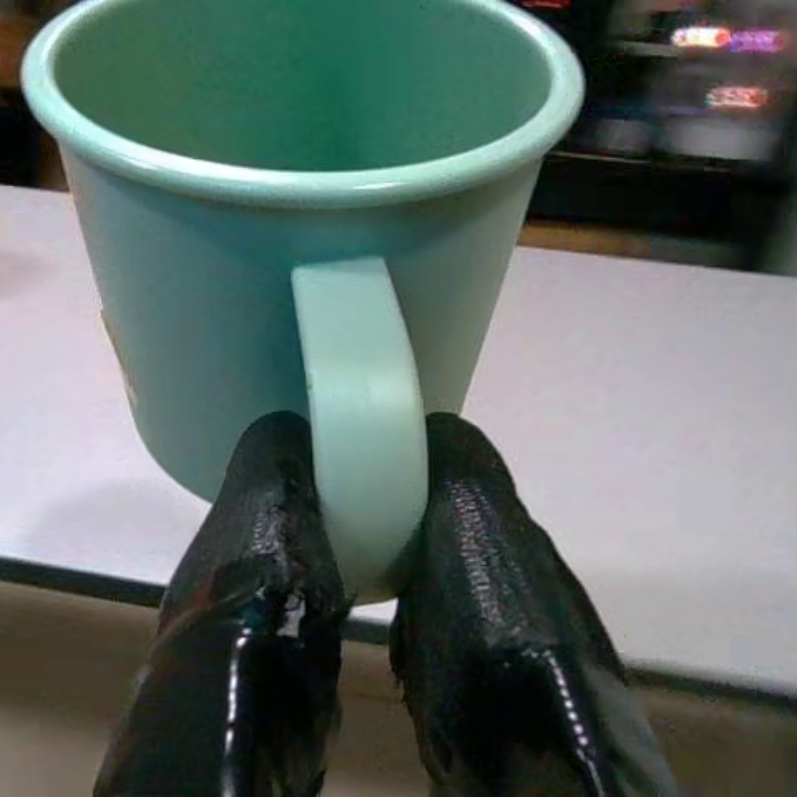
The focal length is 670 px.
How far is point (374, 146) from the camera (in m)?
0.149
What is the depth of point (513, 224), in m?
0.102
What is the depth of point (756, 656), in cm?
28.6
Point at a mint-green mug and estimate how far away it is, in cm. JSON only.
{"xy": [223, 224], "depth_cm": 8.3}
